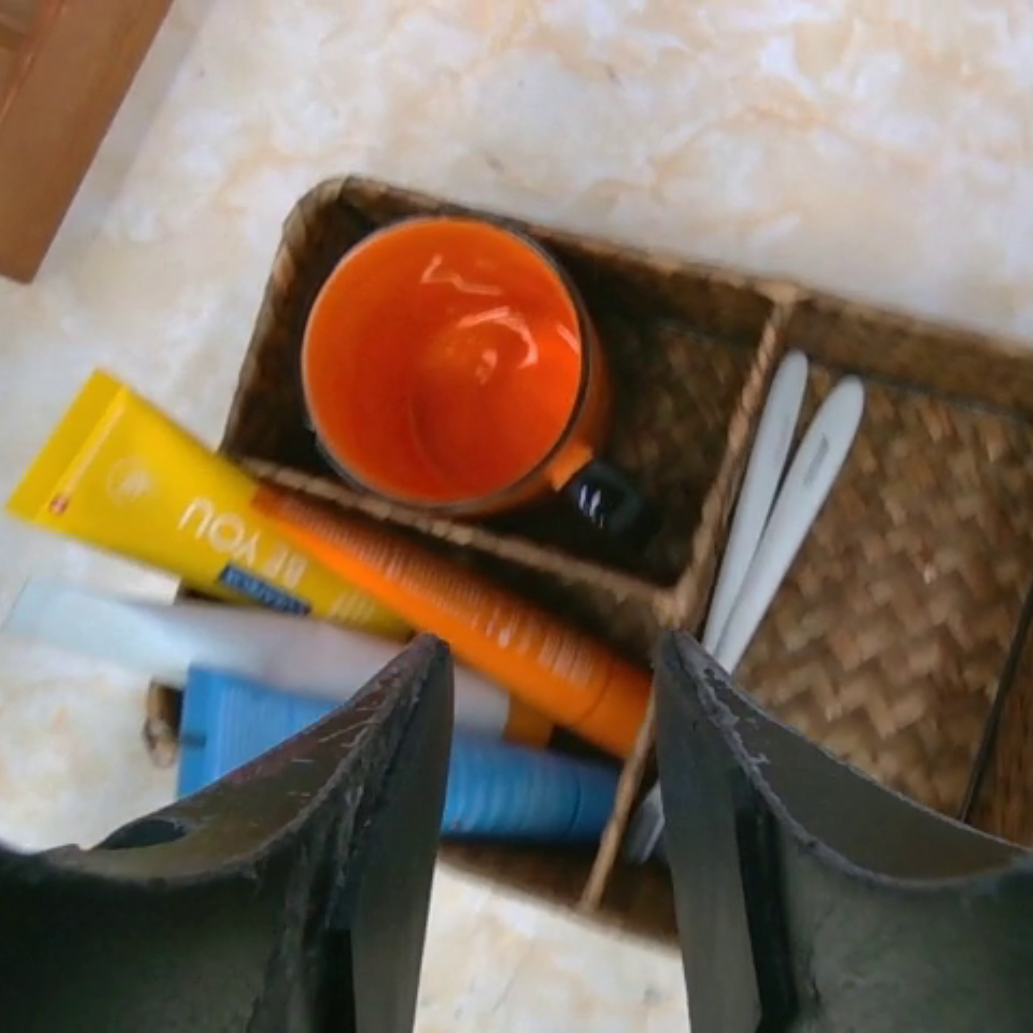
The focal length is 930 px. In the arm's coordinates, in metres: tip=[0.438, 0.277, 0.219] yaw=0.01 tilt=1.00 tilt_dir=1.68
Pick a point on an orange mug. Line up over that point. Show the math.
Orange mug: pixel (450, 366)
Going straight down, the gripper lands at: (646, 644)
Error right in the picture ≈ -0.070 m
Error up in the picture ≈ 0.102 m
Picture right, in the arm's axes = (cos(yaw), sin(yaw)) = (cos(0.01), sin(0.01)) = (1.000, 0.010)
Picture up, in the arm's axes = (-sin(yaw), cos(yaw)) = (-0.010, 1.000)
Move = error right · picture right + error up · picture up = -0.070 · (1.000, 0.010) + 0.102 · (-0.010, 1.000) = (-0.071, 0.101) m
Target = tip + move = (0.438, 0.277) + (-0.071, 0.101) = (0.367, 0.378) m
Distance to move = √((-0.071)² + 0.101²) = 0.123 m
Lined up before the move (within 0.02 m)? 0.123 ≥ 0.02, so no
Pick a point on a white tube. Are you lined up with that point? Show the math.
White tube: pixel (160, 629)
Going straight down, the gripper lands at: (646, 644)
Error right in the picture ≈ -0.123 m
Error up in the picture ≈ 0.004 m
Picture right, in the arm's axes = (cos(yaw), sin(yaw)) = (cos(0.01), sin(0.01)) = (1.000, 0.010)
Picture up, in the arm's axes = (-sin(yaw), cos(yaw)) = (-0.010, 1.000)
Move = error right · picture right + error up · picture up = -0.123 · (1.000, 0.010) + 0.004 · (-0.010, 1.000) = (-0.123, 0.003) m
Target = tip + move = (0.438, 0.277) + (-0.123, 0.003) = (0.315, 0.280) m
Distance to move = √((-0.123)² + 0.003²) = 0.123 m
Lined up (within 0.02 m)? 0.123 ≥ 0.02, so no
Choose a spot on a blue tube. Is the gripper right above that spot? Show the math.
Blue tube: pixel (235, 713)
Going straight down, the gripper lands at: (646, 644)
Error right in the picture ≈ -0.103 m
Error up in the picture ≈ -0.018 m
Picture right, in the arm's axes = (cos(yaw), sin(yaw)) = (cos(0.01), sin(0.01)) = (1.000, 0.010)
Picture up, in the arm's axes = (-sin(yaw), cos(yaw)) = (-0.010, 1.000)
Move = error right · picture right + error up · picture up = -0.103 · (1.000, 0.010) + (-0.018) · (-0.010, 1.000) = (-0.103, -0.019) m
Target = tip + move = (0.438, 0.277) + (-0.103, -0.019) = (0.335, 0.258) m
Distance to move = √((-0.103)² + (-0.019)²) = 0.105 m
Lined up (within 0.02 m)? 0.105 ≥ 0.02, so no
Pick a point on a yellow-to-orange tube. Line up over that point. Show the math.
Yellow-to-orange tube: pixel (302, 569)
Going straight down, the gripper lands at: (646, 644)
Error right in the picture ≈ -0.100 m
Error up in the picture ≈ 0.023 m
Picture right, in the arm's axes = (cos(yaw), sin(yaw)) = (cos(0.01), sin(0.01)) = (1.000, 0.010)
Picture up, in the arm's axes = (-sin(yaw), cos(yaw)) = (-0.010, 1.000)
Move = error right · picture right + error up · picture up = -0.100 · (1.000, 0.010) + 0.023 · (-0.010, 1.000) = (-0.100, 0.022) m
Target = tip + move = (0.438, 0.277) + (-0.100, 0.022) = (0.338, 0.299) m
Distance to move = √((-0.100)² + 0.022²) = 0.102 m
Lined up before the move (within 0.02 m)? 0.102 ≥ 0.02, so no
